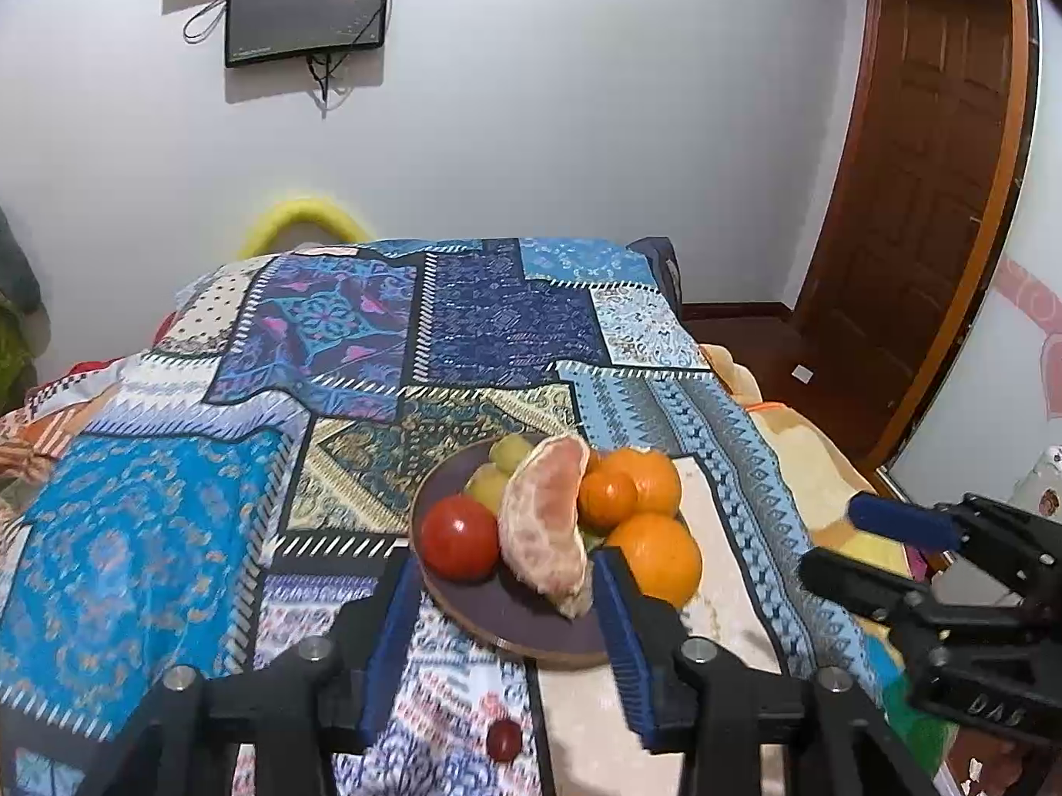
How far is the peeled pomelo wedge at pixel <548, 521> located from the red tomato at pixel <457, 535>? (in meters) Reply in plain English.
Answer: The peeled pomelo wedge at pixel <548, 521> and the red tomato at pixel <457, 535> sit about 0.053 m from each other.
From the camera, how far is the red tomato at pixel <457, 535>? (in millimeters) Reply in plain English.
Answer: Looking through the camera, the red tomato at pixel <457, 535> is about 265 mm away.
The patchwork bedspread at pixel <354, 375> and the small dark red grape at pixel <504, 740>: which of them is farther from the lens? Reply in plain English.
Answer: In this photo, of the patchwork bedspread at pixel <354, 375> and the small dark red grape at pixel <504, 740>, the more distant one is the patchwork bedspread.
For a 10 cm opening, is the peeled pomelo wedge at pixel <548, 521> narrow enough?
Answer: Yes
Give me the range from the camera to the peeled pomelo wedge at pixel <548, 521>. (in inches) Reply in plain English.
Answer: The peeled pomelo wedge at pixel <548, 521> has a depth from the camera of 10.4 in.
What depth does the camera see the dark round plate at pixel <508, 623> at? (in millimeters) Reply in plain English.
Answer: The dark round plate at pixel <508, 623> is at a depth of 261 mm.
